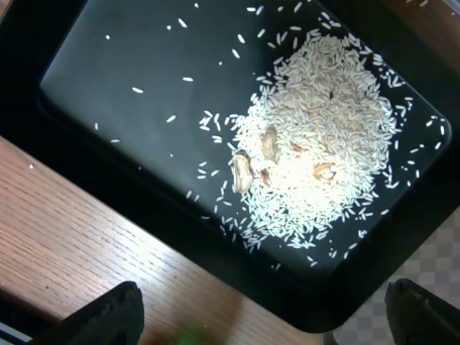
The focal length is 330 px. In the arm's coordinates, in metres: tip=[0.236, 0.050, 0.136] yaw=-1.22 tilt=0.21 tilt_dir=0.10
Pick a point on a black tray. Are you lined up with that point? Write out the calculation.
Black tray: pixel (48, 90)
Spot straight below the gripper: (251, 178)
Gap right in the picture ≈ -0.134 m
Gap up in the picture ≈ 0.060 m
Picture right, in the arm's axes = (cos(yaw), sin(yaw)) = (cos(-1.22), sin(-1.22)) = (0.344, -0.939)
Picture up, in the arm's axes = (-sin(yaw), cos(yaw)) = (0.939, 0.344)
Move = gap right · picture right + gap up · picture up = -0.134 · (0.344, -0.939) + 0.060 · (0.939, 0.344) = (0.010, 0.146) m
Goal = tip + move = (0.236, 0.050) + (0.010, 0.146) = (0.246, 0.196) m
Length of the move = √(0.010² + 0.146²) = 0.146 m
Lined up (within 0.02 m)? 0.146 ≥ 0.02, so no
